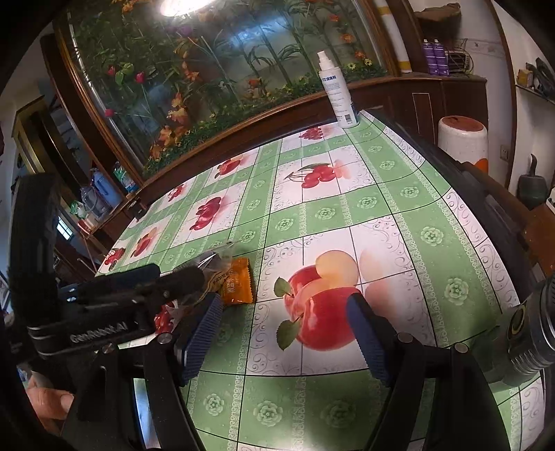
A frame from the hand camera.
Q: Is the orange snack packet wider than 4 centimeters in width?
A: No.
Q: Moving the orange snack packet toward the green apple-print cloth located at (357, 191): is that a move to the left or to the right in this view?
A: right
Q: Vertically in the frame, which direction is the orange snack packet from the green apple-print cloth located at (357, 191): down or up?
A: down
